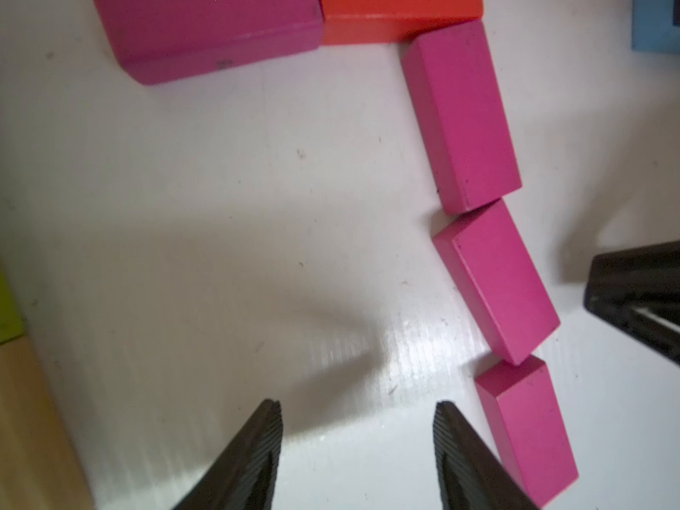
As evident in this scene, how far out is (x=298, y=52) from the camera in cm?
9.8

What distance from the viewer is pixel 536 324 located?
0.379ft

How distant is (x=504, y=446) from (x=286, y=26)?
0.176 metres

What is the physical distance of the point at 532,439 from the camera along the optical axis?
4.74 inches

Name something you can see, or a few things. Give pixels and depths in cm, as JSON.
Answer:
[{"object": "magenta block", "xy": [216, 35], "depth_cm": 8.7}]

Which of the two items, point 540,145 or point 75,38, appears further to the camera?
point 540,145

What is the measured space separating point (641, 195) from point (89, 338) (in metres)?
0.241

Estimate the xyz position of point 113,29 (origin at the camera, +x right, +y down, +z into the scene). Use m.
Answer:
(-0.060, -0.057, 0.080)

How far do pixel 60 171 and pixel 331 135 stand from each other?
0.274 feet

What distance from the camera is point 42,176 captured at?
0.299ft

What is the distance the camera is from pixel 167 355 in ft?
0.335

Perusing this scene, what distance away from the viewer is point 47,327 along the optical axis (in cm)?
9.5

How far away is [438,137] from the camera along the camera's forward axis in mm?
103

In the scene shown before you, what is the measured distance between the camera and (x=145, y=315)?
3.92 inches

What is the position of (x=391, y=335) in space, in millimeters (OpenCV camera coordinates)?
(22, 31, 117)

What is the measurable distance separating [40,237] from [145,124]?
45 mm

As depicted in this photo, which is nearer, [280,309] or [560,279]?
[280,309]

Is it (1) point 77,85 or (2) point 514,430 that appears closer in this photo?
(1) point 77,85
